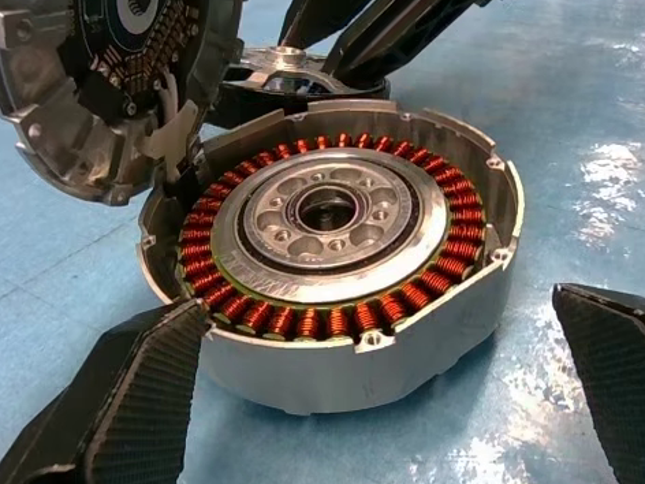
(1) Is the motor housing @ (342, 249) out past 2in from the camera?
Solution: yes
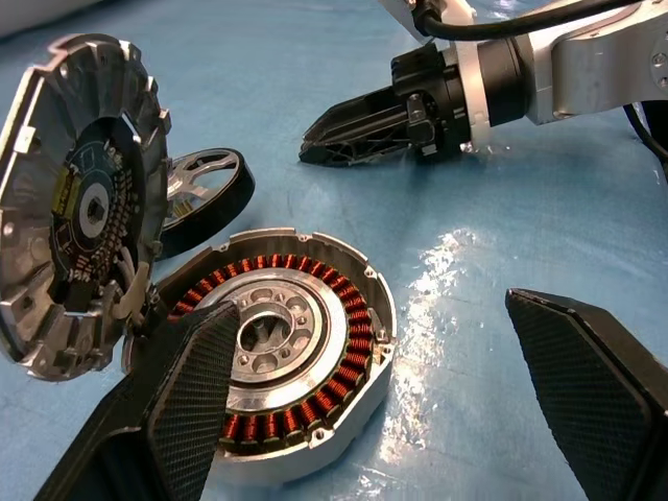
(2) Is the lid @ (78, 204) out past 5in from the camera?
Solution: no
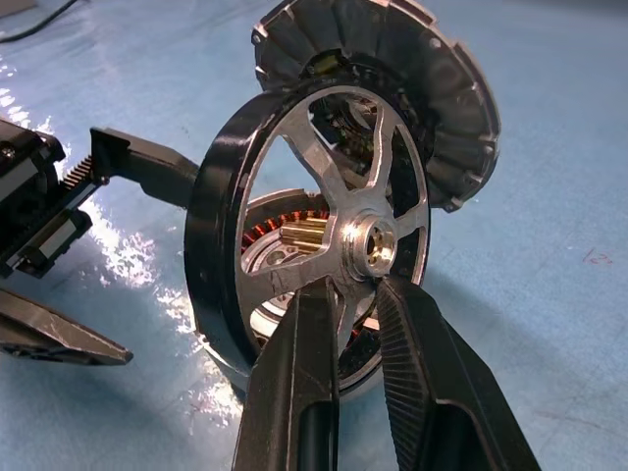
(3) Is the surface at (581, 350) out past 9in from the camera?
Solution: no
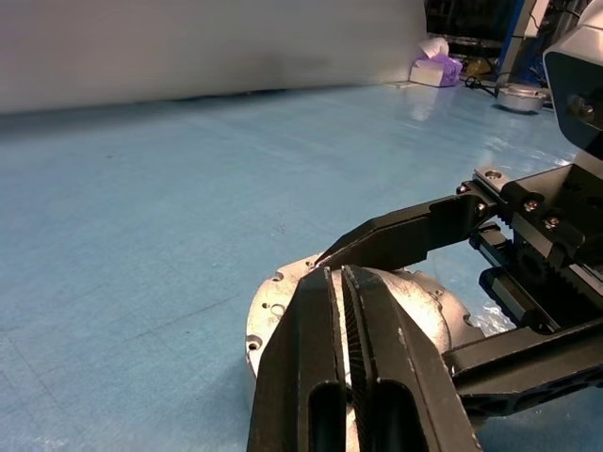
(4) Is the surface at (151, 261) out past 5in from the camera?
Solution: yes
